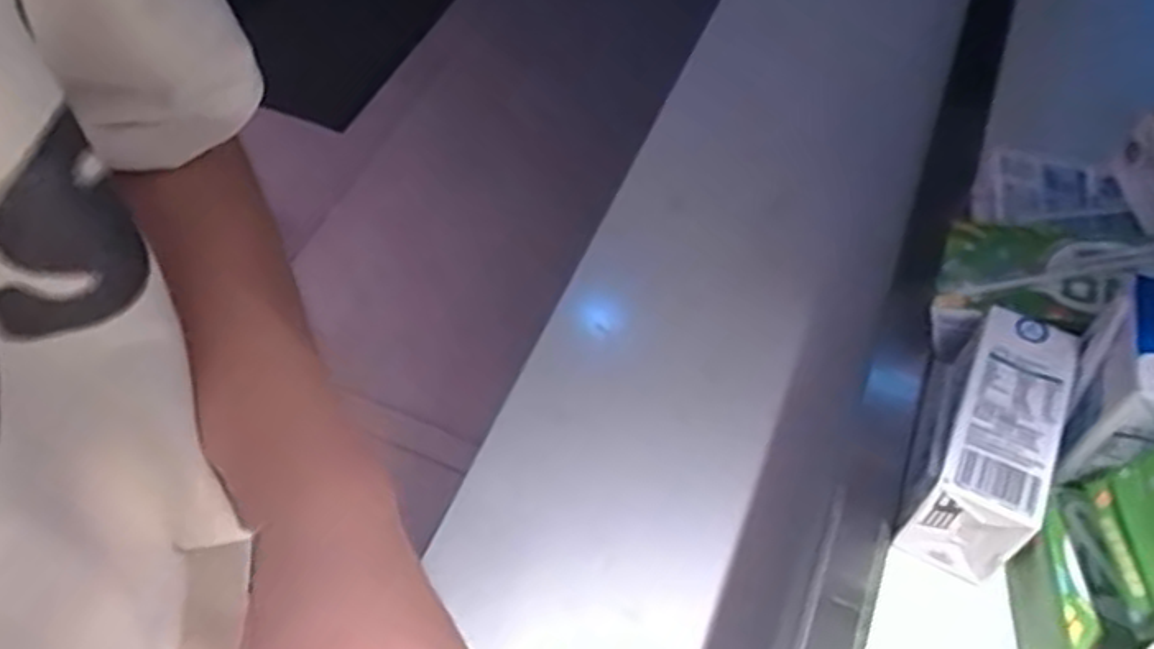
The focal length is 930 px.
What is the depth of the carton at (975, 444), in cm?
42.6
